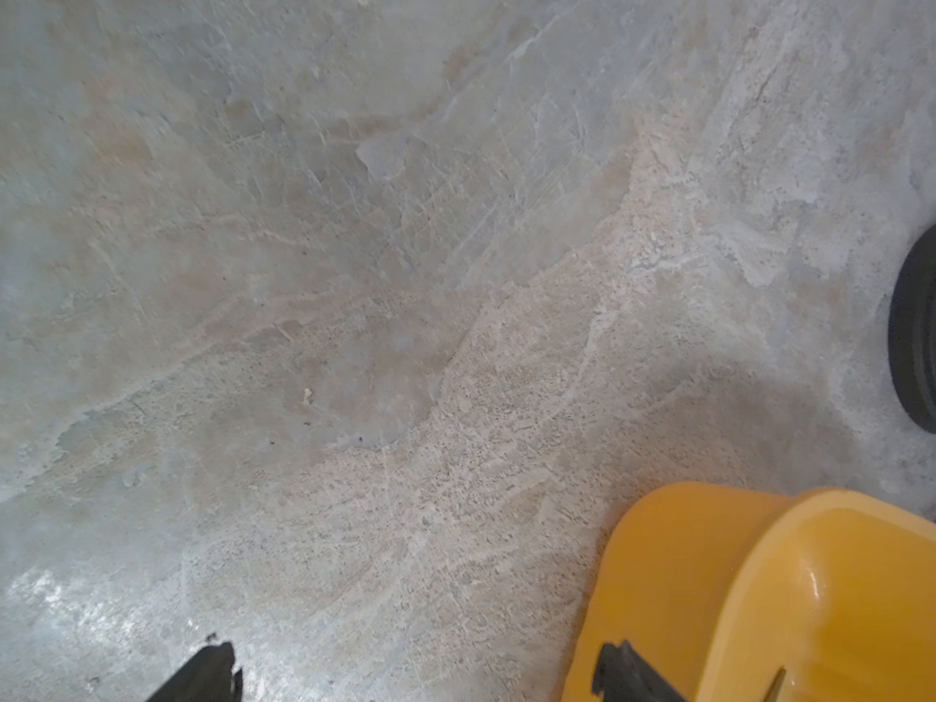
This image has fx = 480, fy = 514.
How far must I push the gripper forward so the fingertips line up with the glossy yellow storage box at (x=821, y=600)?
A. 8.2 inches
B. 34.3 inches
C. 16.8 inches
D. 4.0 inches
D. 4.0 inches
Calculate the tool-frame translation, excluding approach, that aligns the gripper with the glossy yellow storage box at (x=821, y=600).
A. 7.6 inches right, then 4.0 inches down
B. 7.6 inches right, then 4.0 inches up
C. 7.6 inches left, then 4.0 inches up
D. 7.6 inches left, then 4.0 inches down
A. 7.6 inches right, then 4.0 inches down
